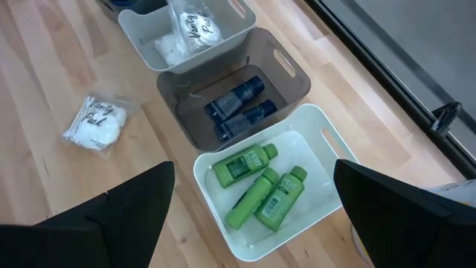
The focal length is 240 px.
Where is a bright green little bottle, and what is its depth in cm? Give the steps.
Location: (243, 164)
Edge pixels: (217, 177), (276, 148)
Apparent size = √((276 − 217)² + (177 − 148)²) = 66 px
Real size ≈ 9.9 cm
Distance from the camera = focal length × real size ÷ apparent size = 240 × 9.9 ÷ 66 = 36.0 cm
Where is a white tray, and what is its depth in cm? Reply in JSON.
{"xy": [296, 136], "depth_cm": 40.5}
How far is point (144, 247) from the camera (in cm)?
8.1
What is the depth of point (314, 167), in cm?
38.8
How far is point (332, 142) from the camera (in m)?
0.356
